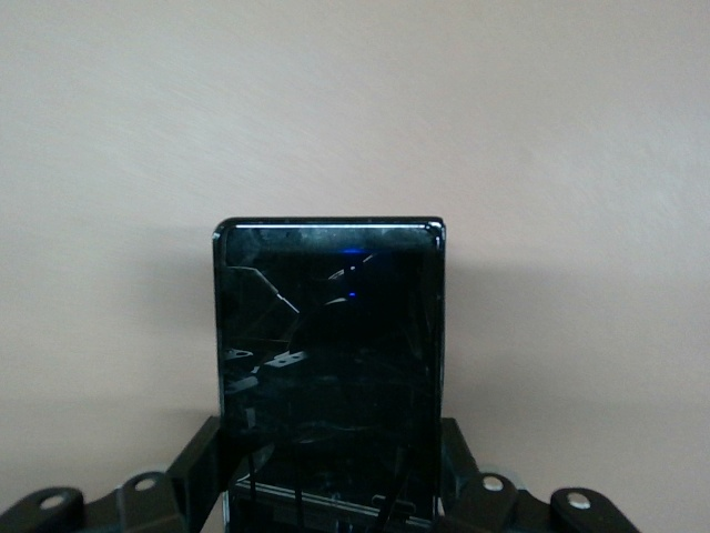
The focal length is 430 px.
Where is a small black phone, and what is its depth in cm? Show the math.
Location: (331, 302)
Edge pixels: (220, 375), (442, 375)
Size in the image = 442 - 220 = 222 px
True size: about 6.8 cm
Depth = focal length * true size / size in the image = 430 * 6.8 / 222 = 13.2 cm
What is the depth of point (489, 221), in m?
0.184
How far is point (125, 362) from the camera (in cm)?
17.6
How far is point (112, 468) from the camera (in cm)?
18.1
